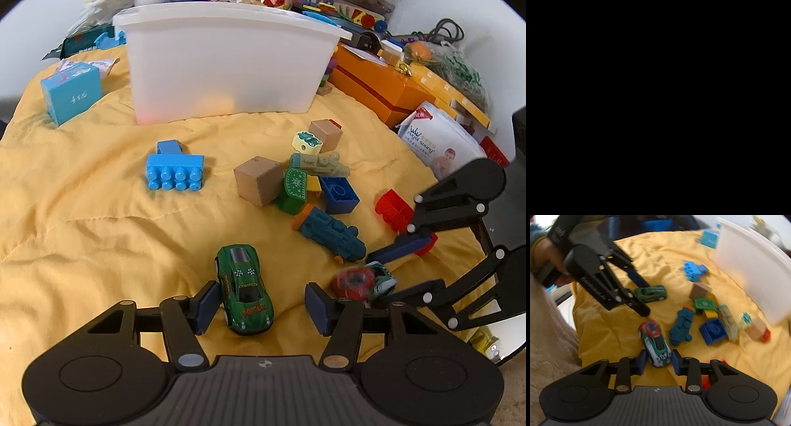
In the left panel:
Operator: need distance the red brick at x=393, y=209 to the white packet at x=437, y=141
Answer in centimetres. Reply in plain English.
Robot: Straight-line distance, the red brick at x=393, y=209 to the white packet at x=437, y=141: 19.3 cm.
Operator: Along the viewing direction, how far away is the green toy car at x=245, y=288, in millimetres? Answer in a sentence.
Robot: The range from the camera to the green toy car at x=245, y=288 is 149 mm.
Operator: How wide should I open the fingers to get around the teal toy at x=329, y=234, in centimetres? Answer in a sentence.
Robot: To fit around the teal toy at x=329, y=234, the fingers should spread 2.5 cm.
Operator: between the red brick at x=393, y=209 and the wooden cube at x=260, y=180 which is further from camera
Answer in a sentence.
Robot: Of the red brick at x=393, y=209 and the wooden cube at x=260, y=180, the more remote from the camera is the red brick.
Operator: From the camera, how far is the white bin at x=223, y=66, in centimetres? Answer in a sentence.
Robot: In camera coordinates, the white bin at x=223, y=66 has a depth of 21.8 cm.
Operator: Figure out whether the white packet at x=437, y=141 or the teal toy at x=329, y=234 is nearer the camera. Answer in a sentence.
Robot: Weighing the teal toy at x=329, y=234 against the white packet at x=437, y=141 for camera distance, the nearer is the teal toy.
